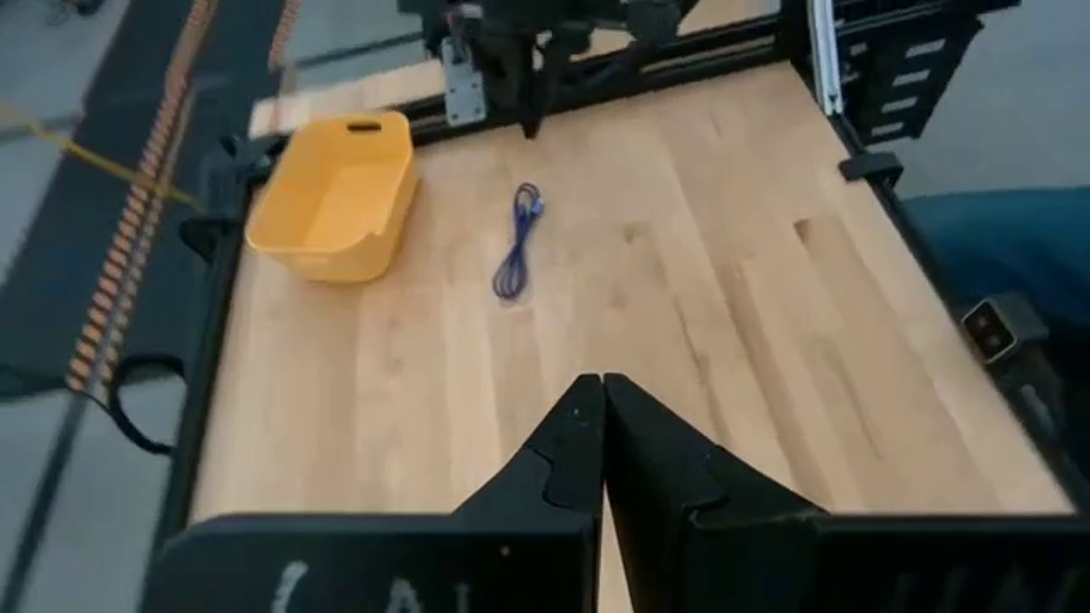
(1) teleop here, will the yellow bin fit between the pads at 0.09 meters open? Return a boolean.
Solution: False
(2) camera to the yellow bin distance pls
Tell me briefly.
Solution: I'd say 0.674 meters.
